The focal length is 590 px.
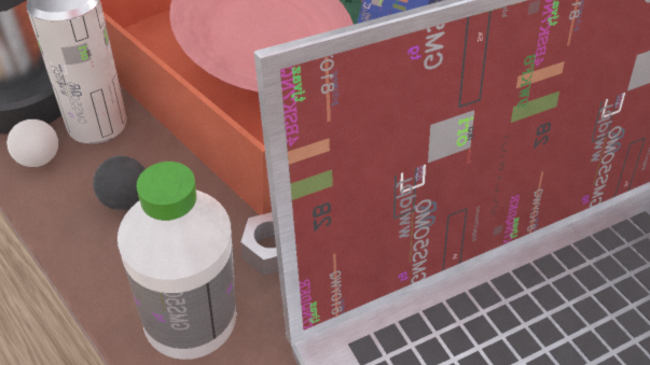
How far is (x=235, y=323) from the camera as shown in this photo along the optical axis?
1.314ft

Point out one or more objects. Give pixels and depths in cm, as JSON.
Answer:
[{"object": "plate", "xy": [248, 15], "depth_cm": 55.8}, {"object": "bottle", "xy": [179, 263], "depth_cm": 30.8}, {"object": "can", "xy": [79, 59], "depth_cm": 43.0}, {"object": "ball", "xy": [32, 142], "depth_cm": 45.1}]

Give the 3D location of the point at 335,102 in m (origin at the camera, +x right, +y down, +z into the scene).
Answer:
(0.005, -0.040, 0.296)

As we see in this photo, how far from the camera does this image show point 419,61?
1.015 ft

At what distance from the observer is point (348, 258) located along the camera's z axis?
0.364 metres

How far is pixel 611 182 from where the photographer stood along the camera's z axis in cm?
46.4

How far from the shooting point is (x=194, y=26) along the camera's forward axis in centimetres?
52.2

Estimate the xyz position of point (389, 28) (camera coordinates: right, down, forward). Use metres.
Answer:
(0.031, -0.076, 0.289)

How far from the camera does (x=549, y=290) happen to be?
0.425m

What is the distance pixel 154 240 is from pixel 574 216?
31.9 centimetres

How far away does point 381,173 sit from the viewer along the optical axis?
0.339 meters

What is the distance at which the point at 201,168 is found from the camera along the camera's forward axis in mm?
491
